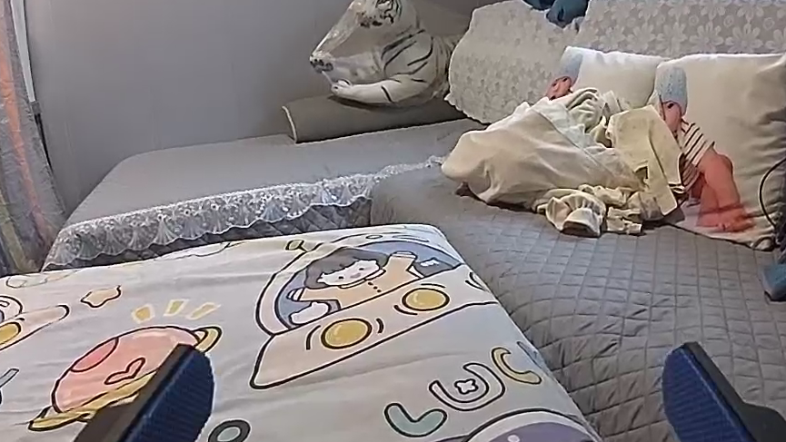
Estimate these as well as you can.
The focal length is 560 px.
Grasp planning: width of the plush tiger at (377, 55)? Measure in m.
0.53 m
How far away from the viewer does the plush tiger at (377, 55) sit? Measure in m.
2.29 m
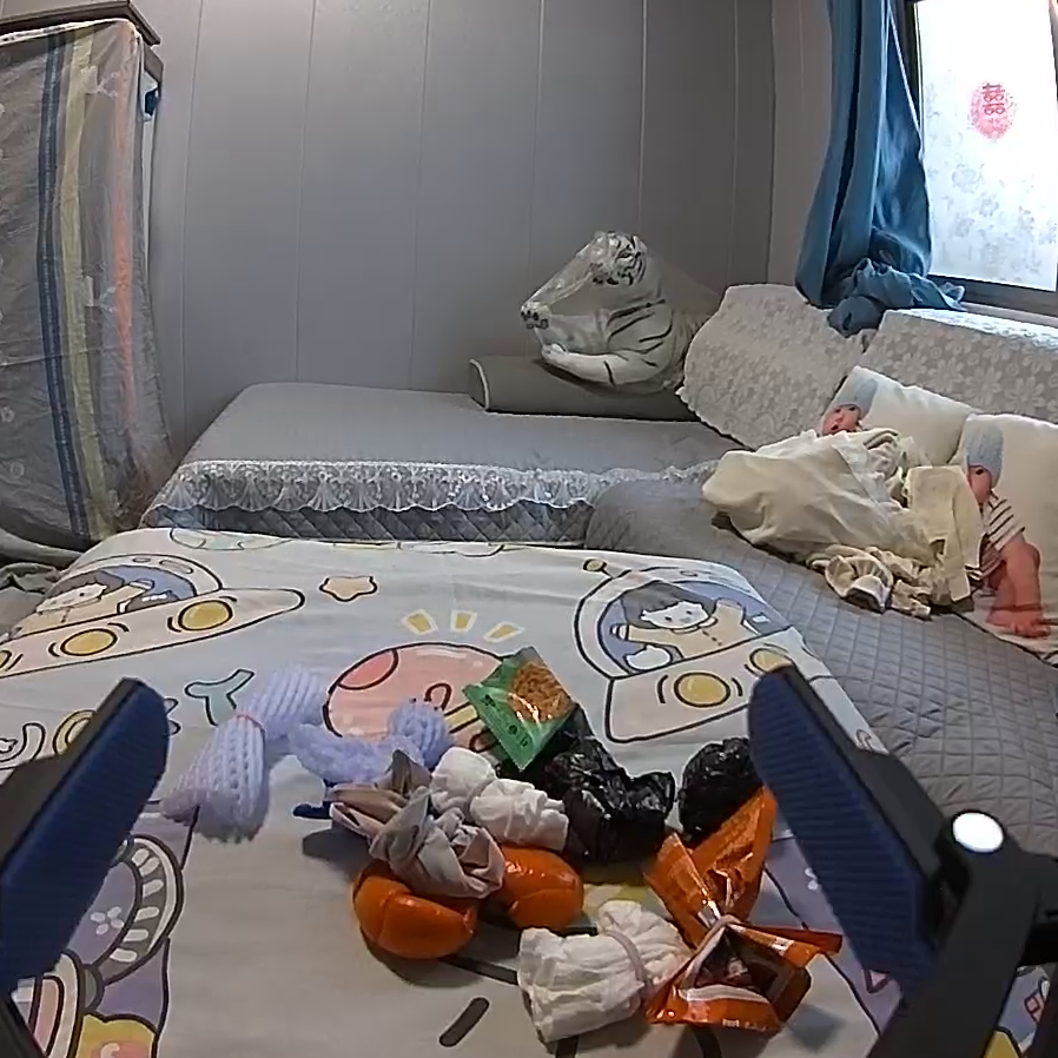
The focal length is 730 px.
Grasp planning: width of the green snack packet at (517, 701)? Measure in m.
0.06 m
How far away from the viewer does the plush tiger at (603, 318) sit? Measure in m.
2.32 m
